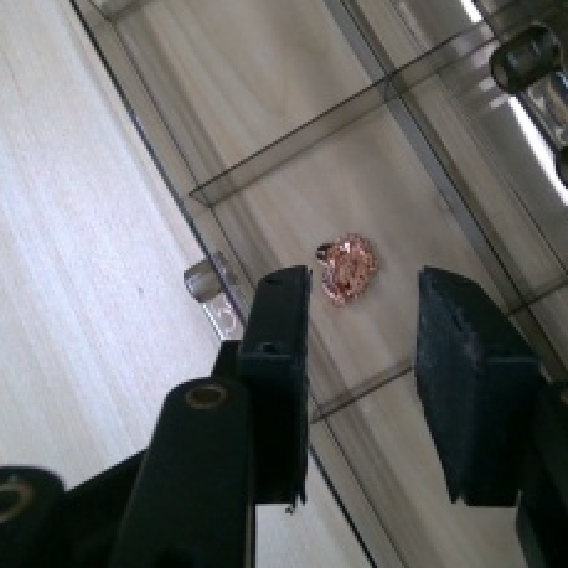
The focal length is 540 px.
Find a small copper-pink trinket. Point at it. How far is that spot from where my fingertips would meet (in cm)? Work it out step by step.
Where the fingertips would meet: at (351, 301), depth ≈ 11.2 cm
Small copper-pink trinket: at (348, 269), depth ≈ 16.0 cm
Forward = object depth - fingertip depth = 16.0 - 11.2 = 4.8 cm
Right of the fingertips ≈ 0.3 cm
Down from the fingertips ≈ -0.7 cm
Distance = √(forward² + right² + down²) = √(4.8² + 0.3² + (-0.7)²) = 4.9 cm
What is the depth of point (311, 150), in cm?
16.8
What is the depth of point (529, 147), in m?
0.161
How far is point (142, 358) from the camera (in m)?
0.168
